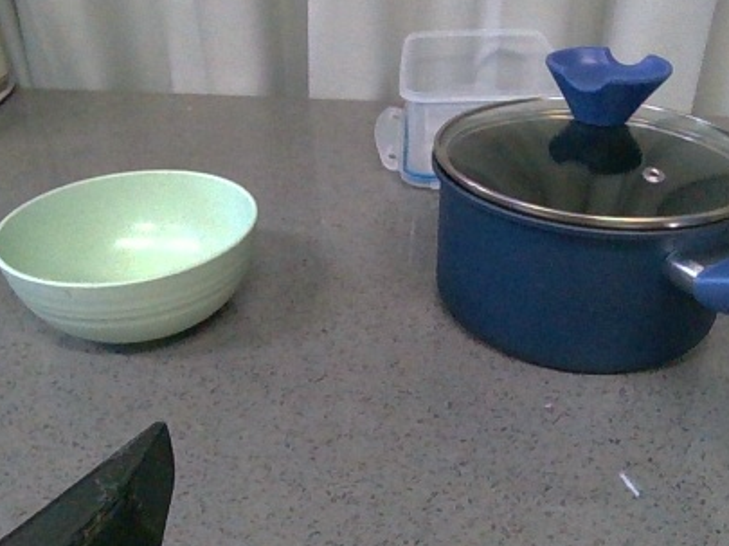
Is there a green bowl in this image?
Yes.
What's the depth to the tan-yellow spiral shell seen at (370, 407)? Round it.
This photo doesn't show any tan-yellow spiral shell.
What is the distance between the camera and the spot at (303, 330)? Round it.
Looks like 39 cm.
